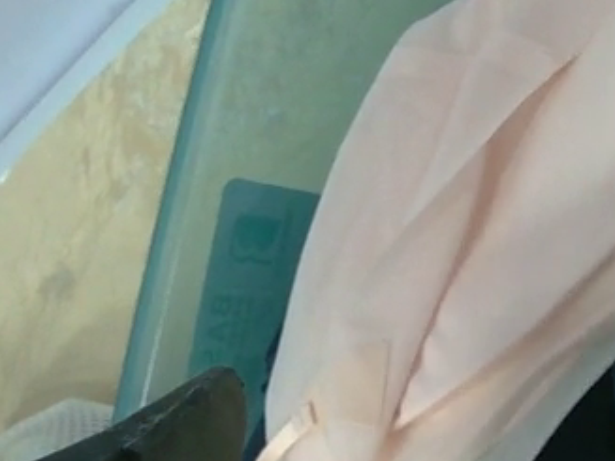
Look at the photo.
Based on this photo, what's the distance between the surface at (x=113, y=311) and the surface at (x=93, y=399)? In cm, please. The distance is about 4.1 cm.
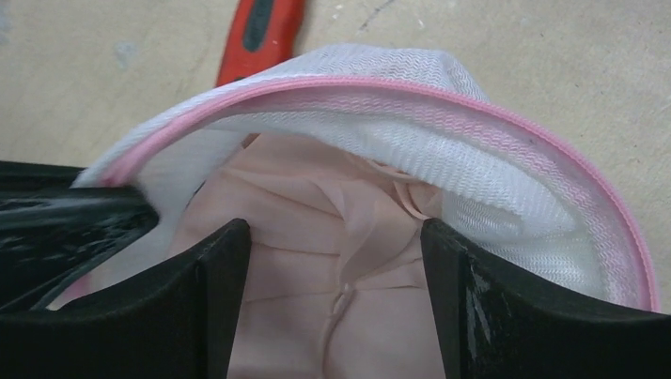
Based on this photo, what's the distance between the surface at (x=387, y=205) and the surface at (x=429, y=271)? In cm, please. The distance is about 2.7 cm.
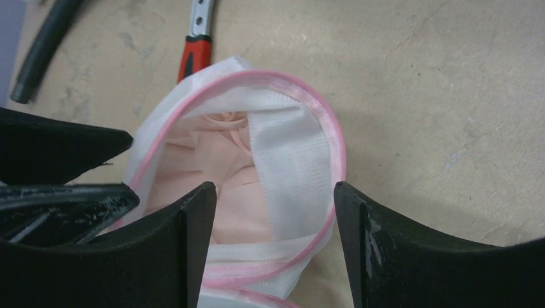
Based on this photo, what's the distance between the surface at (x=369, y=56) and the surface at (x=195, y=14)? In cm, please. The distance is about 18.6 cm.
